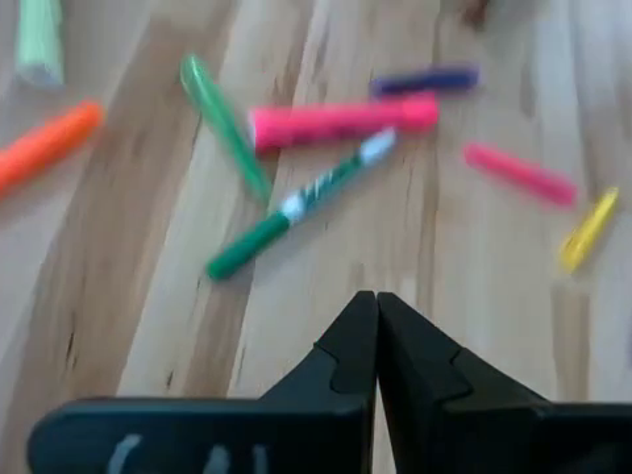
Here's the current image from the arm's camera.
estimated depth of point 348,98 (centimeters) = 27
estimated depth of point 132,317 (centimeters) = 19
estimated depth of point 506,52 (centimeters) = 32
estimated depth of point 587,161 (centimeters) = 31
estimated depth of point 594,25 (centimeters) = 37
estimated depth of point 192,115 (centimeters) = 23
